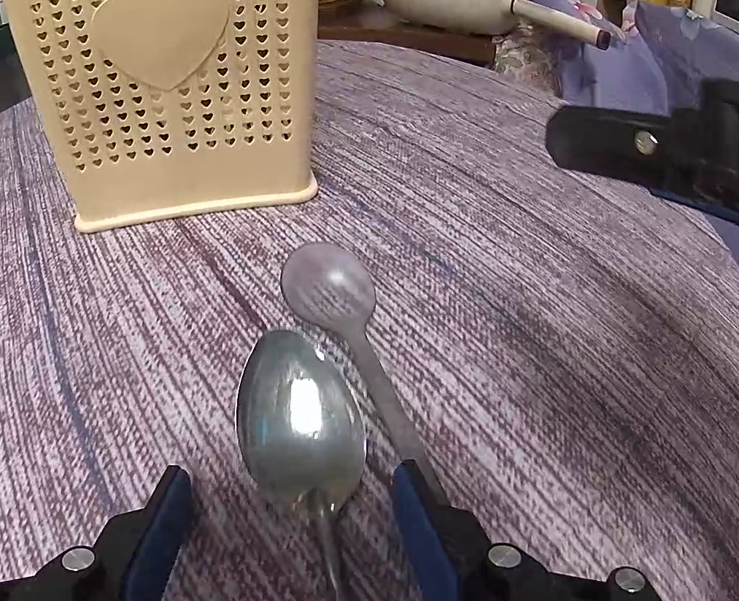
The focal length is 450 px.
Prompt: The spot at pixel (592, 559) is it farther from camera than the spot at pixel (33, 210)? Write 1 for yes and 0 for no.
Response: 0

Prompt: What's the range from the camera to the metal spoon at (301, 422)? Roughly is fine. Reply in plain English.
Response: That's 11 centimeters.

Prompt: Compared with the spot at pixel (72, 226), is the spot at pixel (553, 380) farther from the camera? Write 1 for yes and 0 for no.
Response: 0

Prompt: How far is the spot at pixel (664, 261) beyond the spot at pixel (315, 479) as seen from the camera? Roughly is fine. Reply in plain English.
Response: Roughly 13 centimeters farther from the camera.

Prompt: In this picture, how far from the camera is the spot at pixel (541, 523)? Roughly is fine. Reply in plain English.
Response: Around 12 centimeters.

